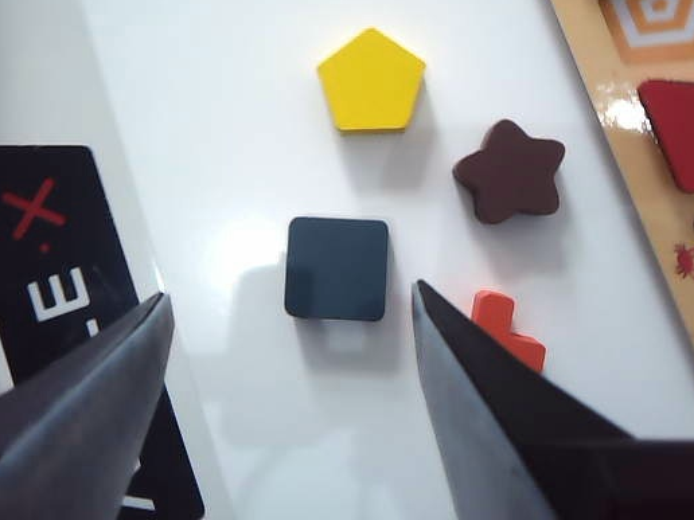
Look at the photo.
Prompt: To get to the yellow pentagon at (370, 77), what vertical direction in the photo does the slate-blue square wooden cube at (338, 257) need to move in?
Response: up

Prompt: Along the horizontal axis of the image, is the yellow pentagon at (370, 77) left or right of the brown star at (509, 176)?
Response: left

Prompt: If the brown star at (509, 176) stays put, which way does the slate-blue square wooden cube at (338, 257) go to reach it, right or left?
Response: right

